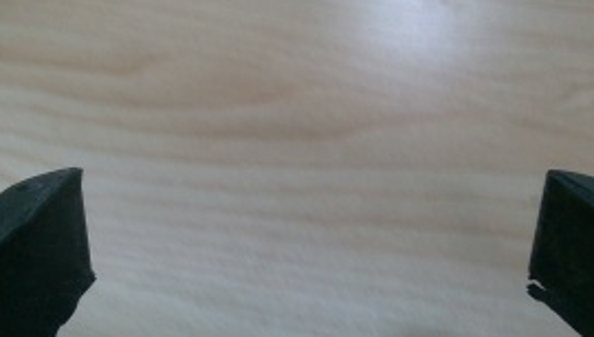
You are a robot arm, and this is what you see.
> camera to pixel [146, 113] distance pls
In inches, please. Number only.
6
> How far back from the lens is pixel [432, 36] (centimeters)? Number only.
19
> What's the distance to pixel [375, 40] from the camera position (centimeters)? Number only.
19
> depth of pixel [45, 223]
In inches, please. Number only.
3
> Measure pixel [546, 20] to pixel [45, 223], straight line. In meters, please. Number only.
0.20
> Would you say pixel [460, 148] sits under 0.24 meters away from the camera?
yes
